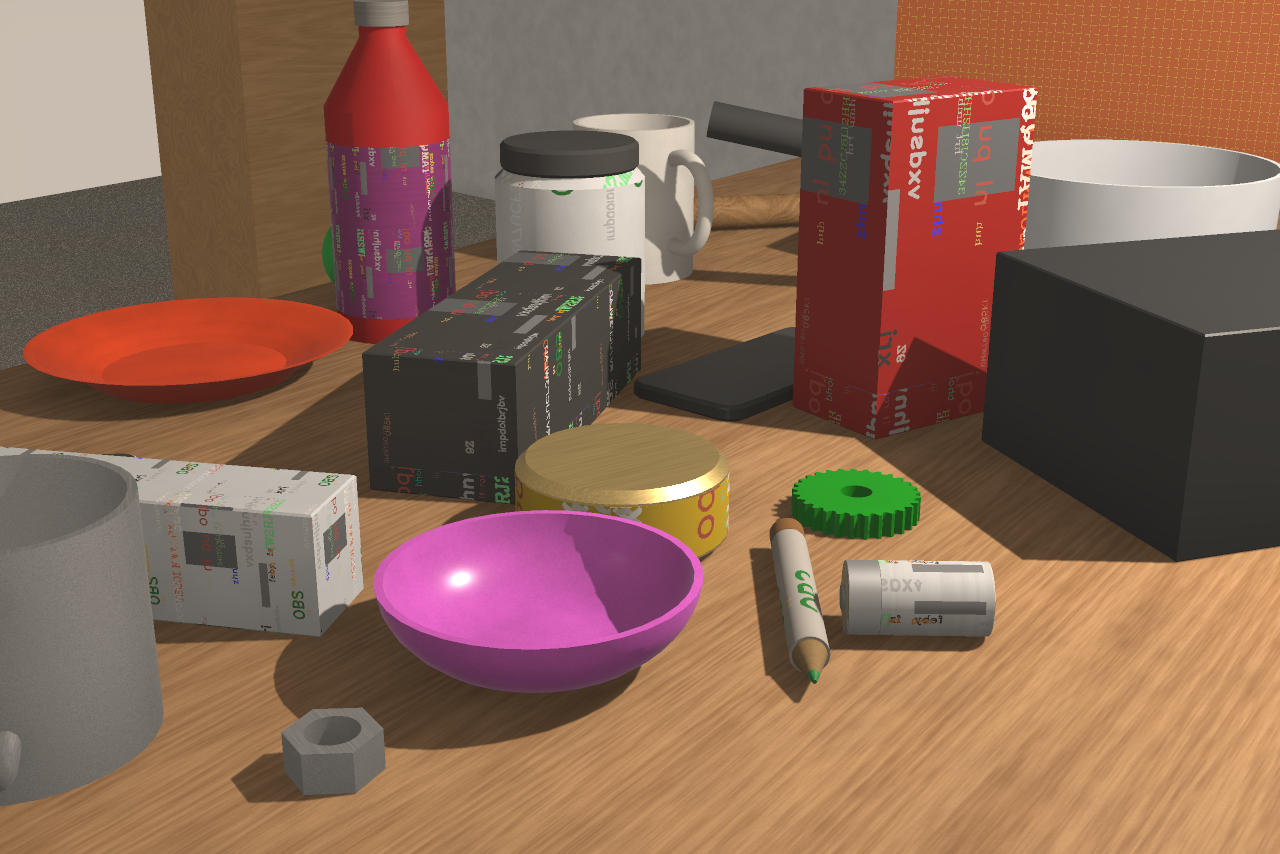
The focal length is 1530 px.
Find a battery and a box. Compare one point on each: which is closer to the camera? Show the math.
Battery: at (917, 598), depth ≈ 52.0 cm
Box: at (905, 245), depth ≈ 70.0 cm
Compare the depths: 52.0 < 70.0
Closer to the camera: battery
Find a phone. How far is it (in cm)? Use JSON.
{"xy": [728, 379], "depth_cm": 78.7}
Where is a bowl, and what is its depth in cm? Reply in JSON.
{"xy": [538, 598], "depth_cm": 54.9}
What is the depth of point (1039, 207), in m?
0.860
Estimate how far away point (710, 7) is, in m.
4.582
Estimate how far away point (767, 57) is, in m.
4.473
